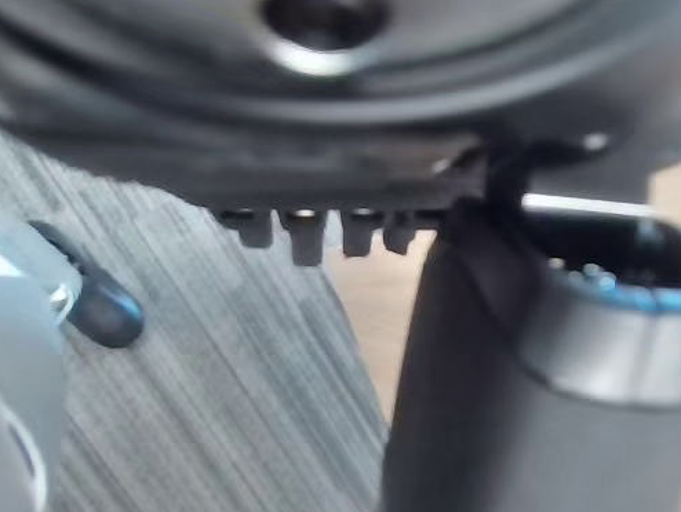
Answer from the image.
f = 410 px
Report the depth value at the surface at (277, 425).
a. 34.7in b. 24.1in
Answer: b
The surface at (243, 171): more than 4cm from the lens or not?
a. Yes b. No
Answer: a
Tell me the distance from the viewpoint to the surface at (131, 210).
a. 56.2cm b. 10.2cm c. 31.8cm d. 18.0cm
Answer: a
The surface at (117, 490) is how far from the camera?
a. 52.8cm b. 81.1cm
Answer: a
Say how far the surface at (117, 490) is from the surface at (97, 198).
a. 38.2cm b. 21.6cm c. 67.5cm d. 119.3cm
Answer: a
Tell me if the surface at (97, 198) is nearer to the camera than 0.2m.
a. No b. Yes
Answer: a
